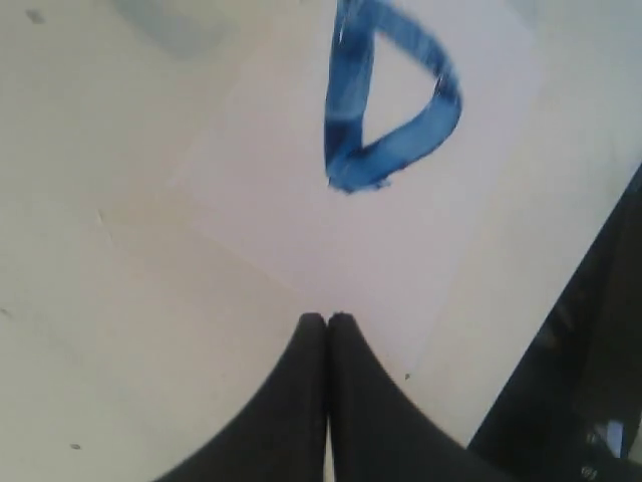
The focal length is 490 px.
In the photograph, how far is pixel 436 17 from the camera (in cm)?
38.7

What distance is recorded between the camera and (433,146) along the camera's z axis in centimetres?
37.4

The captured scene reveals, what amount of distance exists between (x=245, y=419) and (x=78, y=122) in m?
0.24

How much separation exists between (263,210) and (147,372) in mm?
114

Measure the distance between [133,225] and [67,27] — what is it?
0.11 meters

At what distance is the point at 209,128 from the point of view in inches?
11.79

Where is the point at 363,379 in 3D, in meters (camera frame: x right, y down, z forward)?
(0.008, 0.028, 0.086)

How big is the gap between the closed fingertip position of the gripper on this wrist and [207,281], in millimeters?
187

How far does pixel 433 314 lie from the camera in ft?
1.19

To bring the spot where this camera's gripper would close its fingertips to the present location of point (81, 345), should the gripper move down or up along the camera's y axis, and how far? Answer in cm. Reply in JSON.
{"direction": "down", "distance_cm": 3.6}

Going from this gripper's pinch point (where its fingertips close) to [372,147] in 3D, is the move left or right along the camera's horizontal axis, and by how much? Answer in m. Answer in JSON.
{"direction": "right", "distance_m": 0.036}

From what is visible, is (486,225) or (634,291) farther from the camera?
(634,291)

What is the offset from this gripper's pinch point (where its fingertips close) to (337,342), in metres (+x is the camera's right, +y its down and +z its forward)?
(0.002, -0.007, -0.021)

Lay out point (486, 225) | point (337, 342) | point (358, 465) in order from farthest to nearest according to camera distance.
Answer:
point (486, 225), point (337, 342), point (358, 465)

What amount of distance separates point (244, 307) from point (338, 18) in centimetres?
20.9

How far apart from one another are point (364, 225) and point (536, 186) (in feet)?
0.56

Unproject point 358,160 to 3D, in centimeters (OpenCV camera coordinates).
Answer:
(2.8, -4.1, 34.5)

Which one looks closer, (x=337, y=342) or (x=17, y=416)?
(x=337, y=342)

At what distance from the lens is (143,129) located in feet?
0.94

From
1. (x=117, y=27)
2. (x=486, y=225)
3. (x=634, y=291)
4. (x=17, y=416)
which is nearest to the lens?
(x=17, y=416)

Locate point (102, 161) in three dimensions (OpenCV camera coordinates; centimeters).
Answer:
(-12.0, -3.2, 27.5)

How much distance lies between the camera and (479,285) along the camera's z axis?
15.05 inches

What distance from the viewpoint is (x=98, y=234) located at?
272mm

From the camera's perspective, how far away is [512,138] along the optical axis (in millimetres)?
411

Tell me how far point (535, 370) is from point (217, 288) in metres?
0.28

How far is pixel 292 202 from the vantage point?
31.9 centimetres
